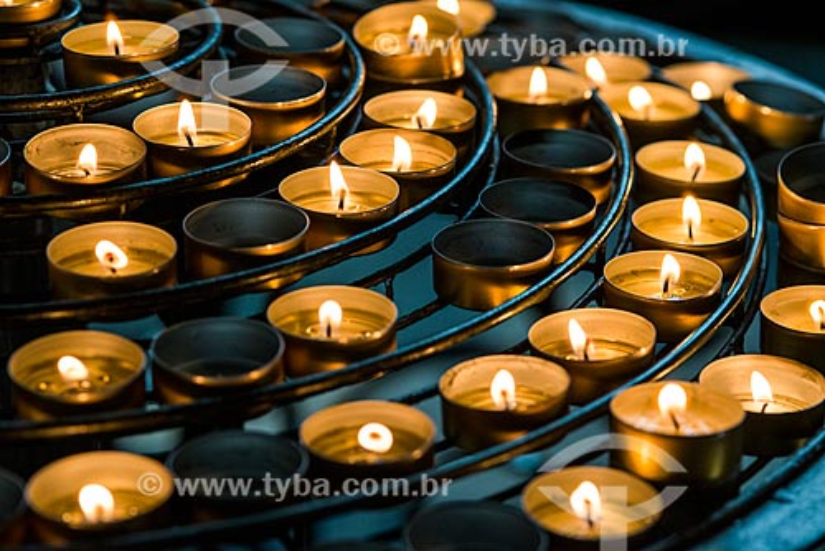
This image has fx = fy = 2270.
- Please report the distance between the lens and the gold metal candle cup near (x=104, y=470). Report lengths in m. A rough figure will do.
- That's 0.61 m.
- What is the maximum extent of the gold metal candle cup near (x=104, y=470) (m)? A rough figure will do.
- I'd guess 0.04 m.
